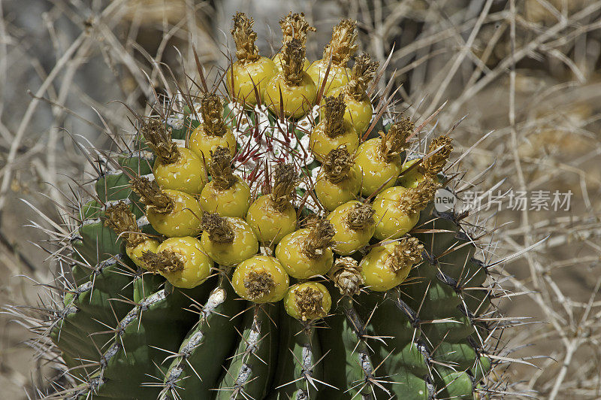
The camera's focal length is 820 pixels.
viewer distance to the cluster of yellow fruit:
40 cm
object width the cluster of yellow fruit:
17 cm
